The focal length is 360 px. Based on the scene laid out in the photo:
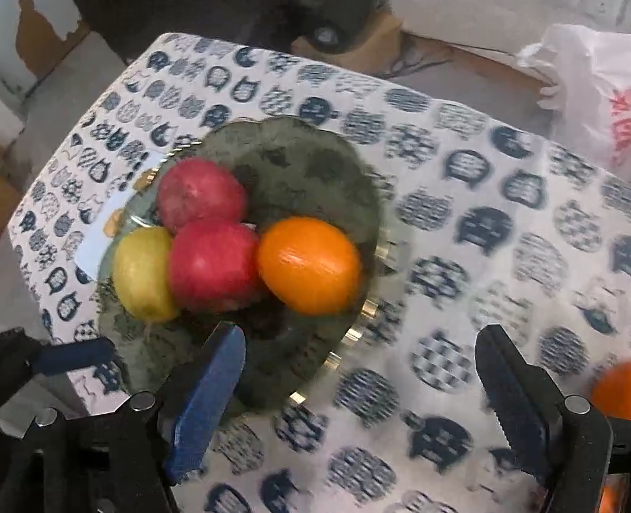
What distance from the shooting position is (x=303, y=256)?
21.2 centimetres

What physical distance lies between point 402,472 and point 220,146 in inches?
11.57

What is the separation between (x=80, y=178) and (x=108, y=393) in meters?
0.294

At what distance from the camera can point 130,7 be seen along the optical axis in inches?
21.66

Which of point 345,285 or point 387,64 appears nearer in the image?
point 345,285

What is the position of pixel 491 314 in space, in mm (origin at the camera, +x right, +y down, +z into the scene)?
(108, 38, 207)

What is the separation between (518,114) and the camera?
68.4cm

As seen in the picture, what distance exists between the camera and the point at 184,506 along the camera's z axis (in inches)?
8.40

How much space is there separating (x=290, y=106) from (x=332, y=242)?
194mm

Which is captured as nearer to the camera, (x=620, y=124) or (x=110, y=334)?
(x=110, y=334)

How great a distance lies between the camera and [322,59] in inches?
29.77

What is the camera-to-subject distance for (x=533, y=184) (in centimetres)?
22.2

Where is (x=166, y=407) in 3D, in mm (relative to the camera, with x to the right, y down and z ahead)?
(-37, 37, 79)

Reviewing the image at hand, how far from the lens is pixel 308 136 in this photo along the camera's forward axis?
279 millimetres

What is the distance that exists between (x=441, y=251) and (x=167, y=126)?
1.156ft

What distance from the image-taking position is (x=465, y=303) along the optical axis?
21.2 cm

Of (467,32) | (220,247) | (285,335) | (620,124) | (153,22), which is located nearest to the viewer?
(220,247)

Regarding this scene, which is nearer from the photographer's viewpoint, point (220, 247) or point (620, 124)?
point (220, 247)

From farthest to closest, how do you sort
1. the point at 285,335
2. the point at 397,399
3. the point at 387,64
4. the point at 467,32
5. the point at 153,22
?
the point at 387,64, the point at 467,32, the point at 153,22, the point at 285,335, the point at 397,399

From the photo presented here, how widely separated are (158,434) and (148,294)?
7.84 inches

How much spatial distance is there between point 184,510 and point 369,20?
0.958 metres

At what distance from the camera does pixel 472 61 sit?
761 millimetres

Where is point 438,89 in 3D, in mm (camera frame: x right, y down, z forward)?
(287, -398, 766)
